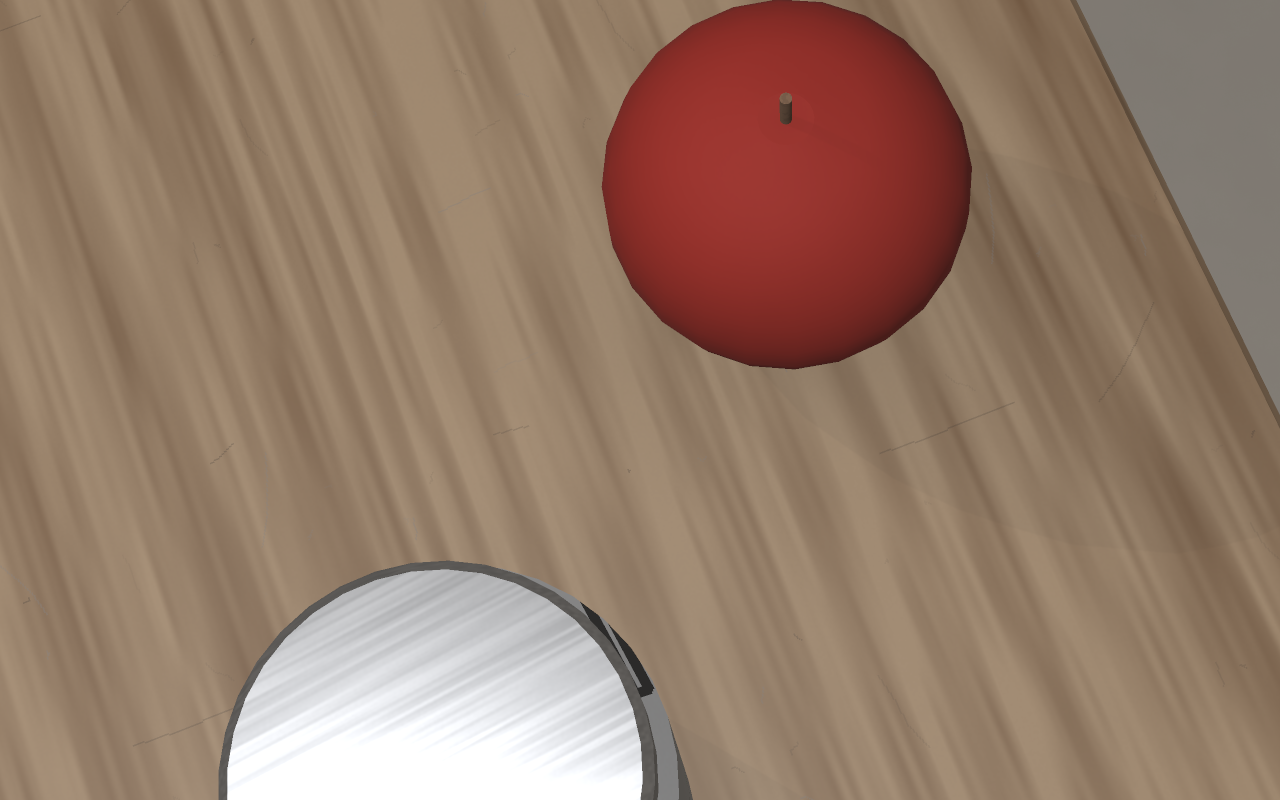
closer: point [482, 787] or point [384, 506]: point [482, 787]
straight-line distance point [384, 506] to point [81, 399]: 0.077 metres
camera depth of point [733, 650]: 0.522 metres
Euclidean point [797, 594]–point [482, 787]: 0.141 metres
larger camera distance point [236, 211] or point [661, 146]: point [236, 211]
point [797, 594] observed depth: 0.525 metres
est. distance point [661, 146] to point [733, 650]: 0.115 metres
